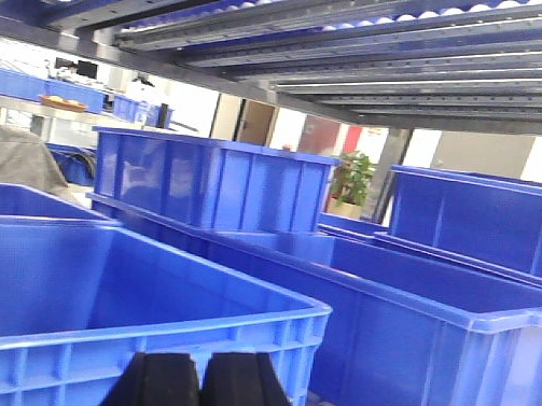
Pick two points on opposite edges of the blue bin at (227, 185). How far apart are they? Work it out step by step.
Actual span ≈ 48.9 cm
Endpoints: (98, 170), (323, 197)
Span in the image = √((323 - 98)² + (197 - 170)²) = 227 px
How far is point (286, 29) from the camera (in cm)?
83.9
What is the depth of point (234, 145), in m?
0.926
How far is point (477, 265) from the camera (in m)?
1.003
